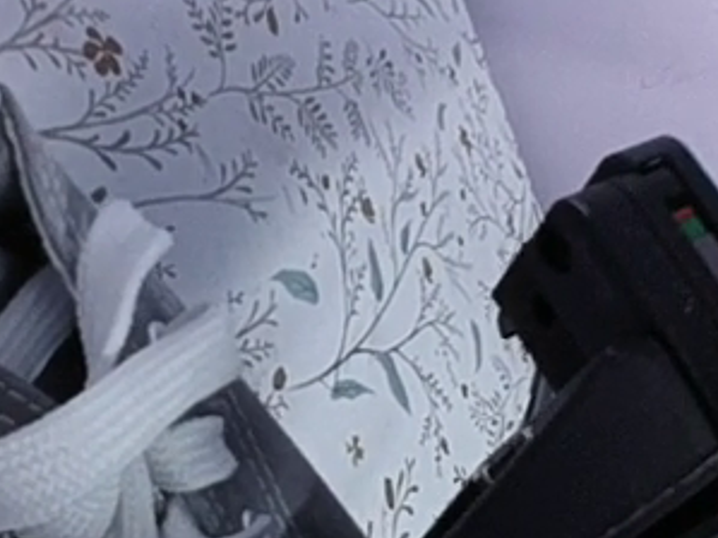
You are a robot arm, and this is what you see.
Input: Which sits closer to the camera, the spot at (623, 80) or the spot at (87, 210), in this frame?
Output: spot at (87, 210)
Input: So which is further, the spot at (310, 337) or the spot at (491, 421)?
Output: spot at (491, 421)
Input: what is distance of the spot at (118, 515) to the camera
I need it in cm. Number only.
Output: 9.0
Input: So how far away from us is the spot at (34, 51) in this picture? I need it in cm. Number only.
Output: 16.8
